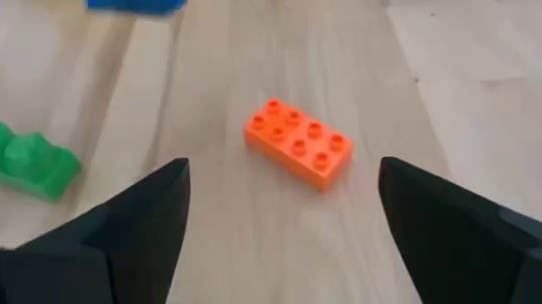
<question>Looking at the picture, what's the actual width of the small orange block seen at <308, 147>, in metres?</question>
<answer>It's about 0.03 metres across.</answer>
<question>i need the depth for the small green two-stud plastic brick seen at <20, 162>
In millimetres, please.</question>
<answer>The small green two-stud plastic brick seen at <20, 162> sits about 221 millimetres away.</answer>
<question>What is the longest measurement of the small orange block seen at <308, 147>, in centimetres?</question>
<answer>Roughly 6 centimetres.</answer>
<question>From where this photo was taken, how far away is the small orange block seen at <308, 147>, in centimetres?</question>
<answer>I'd say 22 centimetres.</answer>
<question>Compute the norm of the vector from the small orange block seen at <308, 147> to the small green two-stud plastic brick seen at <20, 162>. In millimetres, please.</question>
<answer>Somewhere around 171 millimetres.</answer>
